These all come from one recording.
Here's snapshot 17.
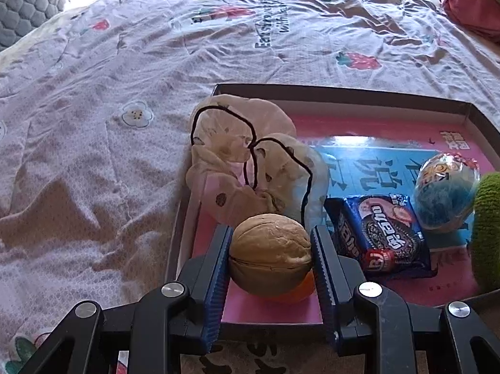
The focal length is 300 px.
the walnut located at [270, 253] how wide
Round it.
3 cm
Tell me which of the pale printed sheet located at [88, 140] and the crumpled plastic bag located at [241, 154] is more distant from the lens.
the pale printed sheet
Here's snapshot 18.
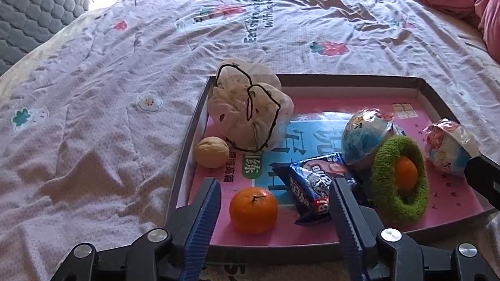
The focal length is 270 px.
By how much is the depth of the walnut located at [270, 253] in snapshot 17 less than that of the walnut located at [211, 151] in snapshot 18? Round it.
14 cm
